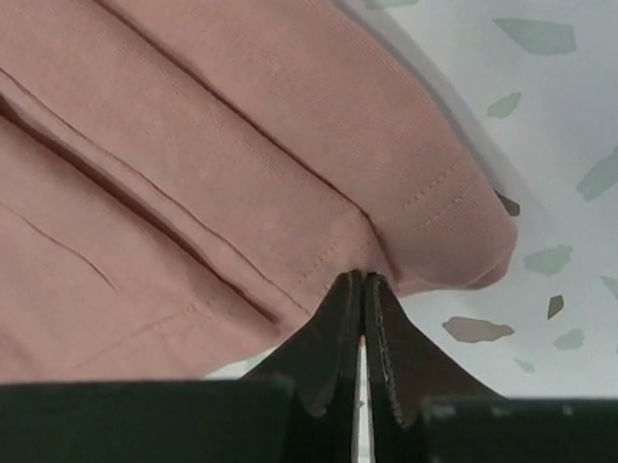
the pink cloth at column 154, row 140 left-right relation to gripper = Left.
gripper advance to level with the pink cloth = 2.9 centimeters.
